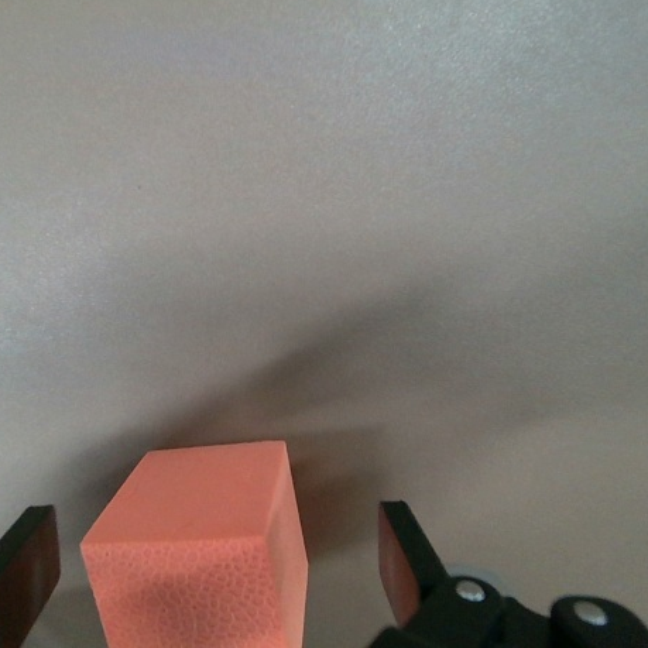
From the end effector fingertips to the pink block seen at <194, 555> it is 0.6 in.
